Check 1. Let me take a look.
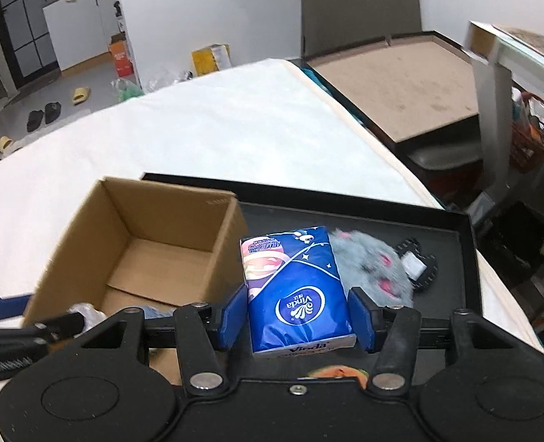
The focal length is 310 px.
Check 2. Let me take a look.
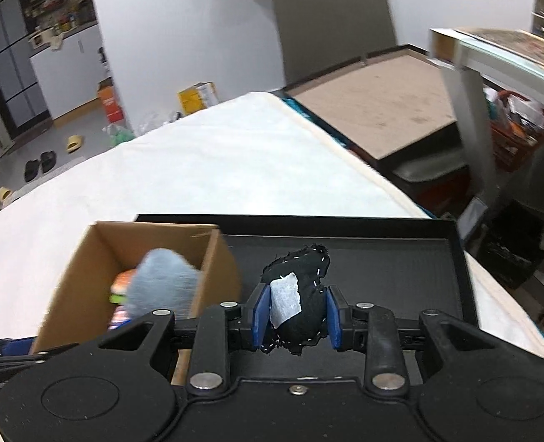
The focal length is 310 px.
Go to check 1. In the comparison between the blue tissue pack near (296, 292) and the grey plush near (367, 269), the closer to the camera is the blue tissue pack.
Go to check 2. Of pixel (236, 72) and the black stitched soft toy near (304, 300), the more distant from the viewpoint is pixel (236, 72).
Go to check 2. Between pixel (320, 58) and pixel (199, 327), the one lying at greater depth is pixel (320, 58).
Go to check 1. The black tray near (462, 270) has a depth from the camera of 29.9 cm.
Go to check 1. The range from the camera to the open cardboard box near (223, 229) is 24.3 cm.
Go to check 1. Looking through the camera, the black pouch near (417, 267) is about 28.8 cm away.
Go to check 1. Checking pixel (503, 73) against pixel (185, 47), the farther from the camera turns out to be pixel (185, 47).
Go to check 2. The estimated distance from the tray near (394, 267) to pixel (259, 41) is 158.3 cm.
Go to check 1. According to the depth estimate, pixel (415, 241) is 31.3 cm from the camera.
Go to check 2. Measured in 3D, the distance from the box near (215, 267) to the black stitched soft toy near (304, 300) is 14.9 cm.
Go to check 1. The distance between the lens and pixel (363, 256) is 25.3 cm.
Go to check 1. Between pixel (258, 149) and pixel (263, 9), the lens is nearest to pixel (258, 149).
